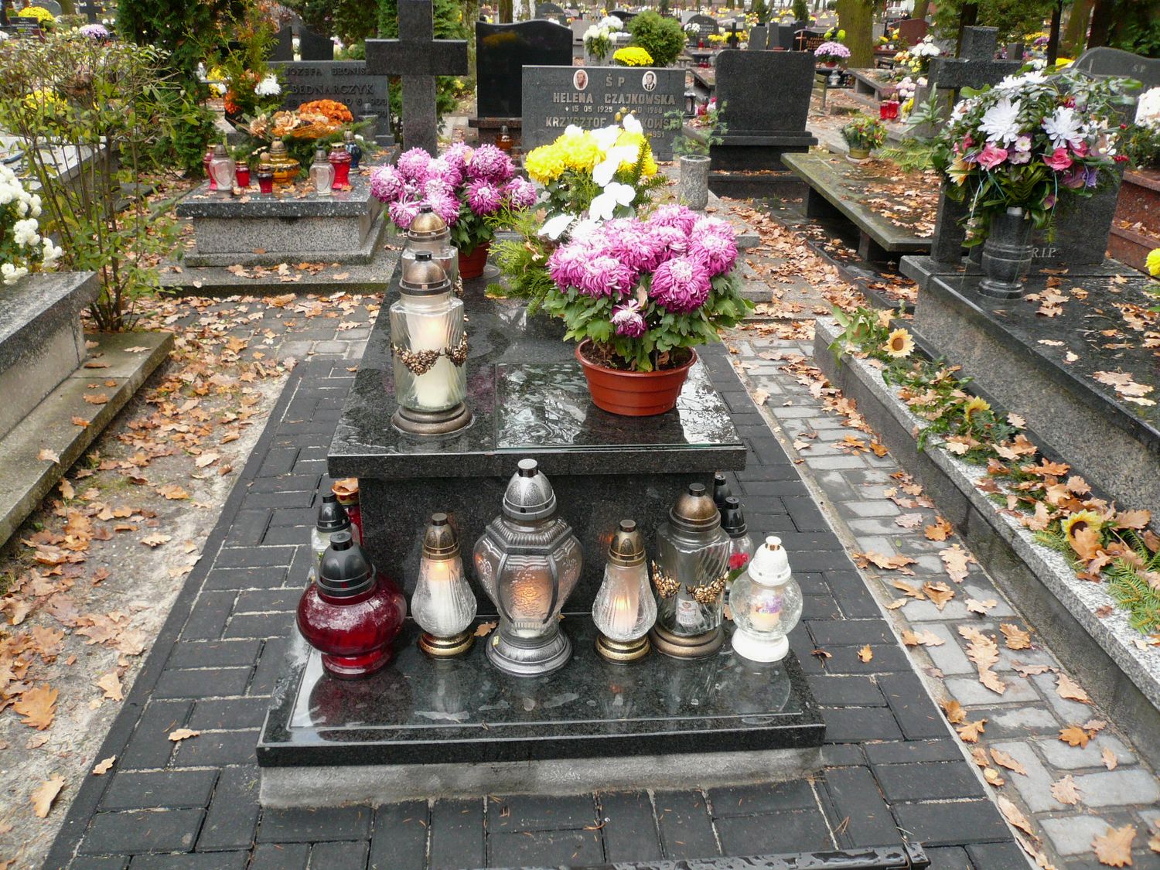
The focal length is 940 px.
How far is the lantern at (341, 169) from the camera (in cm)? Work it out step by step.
Edges: (338, 144), (343, 190)
Physical span ~ 25.2 cm
Span in the image = sqrt((343 - 338)**2 + (190 - 144)**2) = 46 px
Distance from the camera = focal length * physical span / span in the image = 940 * 25.2 / 46 = 515.0 cm
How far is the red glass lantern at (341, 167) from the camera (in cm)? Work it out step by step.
Edges: (341, 144), (341, 190)
Physical span ~ 25.4 cm
Span in the image = 190 - 144 = 46 px
Distance from the camera = focal length * physical span / span in the image = 940 * 25.4 / 46 = 519.0 cm
